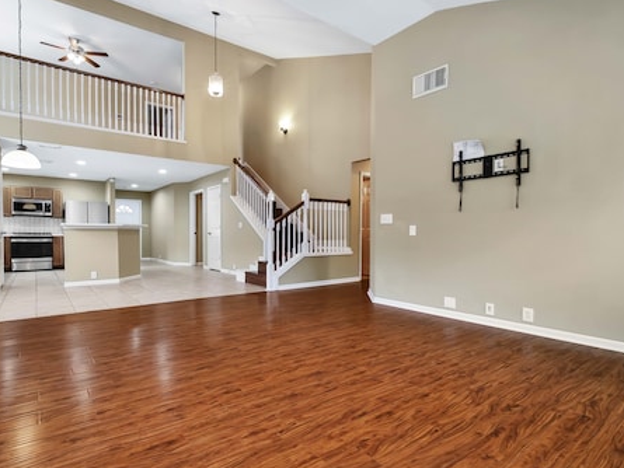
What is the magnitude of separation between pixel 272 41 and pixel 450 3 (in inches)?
169

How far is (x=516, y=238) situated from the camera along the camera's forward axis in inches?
145

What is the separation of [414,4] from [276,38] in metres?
3.86

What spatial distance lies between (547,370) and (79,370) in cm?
344

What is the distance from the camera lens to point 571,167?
3364 millimetres

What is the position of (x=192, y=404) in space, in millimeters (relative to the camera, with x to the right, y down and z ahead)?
(-713, 1007, 1938)

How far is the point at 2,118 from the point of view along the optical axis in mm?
5010

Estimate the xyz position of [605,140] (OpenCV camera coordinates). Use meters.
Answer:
(2.52, -0.80, 3.21)

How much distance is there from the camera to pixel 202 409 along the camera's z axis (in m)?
1.88

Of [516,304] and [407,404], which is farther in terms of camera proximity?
[516,304]

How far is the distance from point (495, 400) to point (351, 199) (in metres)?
5.47

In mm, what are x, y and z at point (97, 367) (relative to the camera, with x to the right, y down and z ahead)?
(-1611, 1001, 2399)

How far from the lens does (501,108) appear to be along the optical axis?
3.80m

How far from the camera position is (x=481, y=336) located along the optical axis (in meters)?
3.43

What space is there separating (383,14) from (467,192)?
2319 mm

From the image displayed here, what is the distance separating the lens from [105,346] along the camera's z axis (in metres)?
2.84

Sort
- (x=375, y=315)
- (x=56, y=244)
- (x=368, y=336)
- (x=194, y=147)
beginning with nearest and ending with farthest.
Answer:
1. (x=368, y=336)
2. (x=375, y=315)
3. (x=194, y=147)
4. (x=56, y=244)

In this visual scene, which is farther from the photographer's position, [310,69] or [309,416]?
[310,69]

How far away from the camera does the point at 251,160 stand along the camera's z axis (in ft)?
30.6

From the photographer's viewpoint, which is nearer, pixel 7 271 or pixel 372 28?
pixel 372 28

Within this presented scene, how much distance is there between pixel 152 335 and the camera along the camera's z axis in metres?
3.21

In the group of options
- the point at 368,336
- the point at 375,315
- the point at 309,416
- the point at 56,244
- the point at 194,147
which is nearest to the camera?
the point at 309,416

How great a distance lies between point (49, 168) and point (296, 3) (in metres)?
7.10
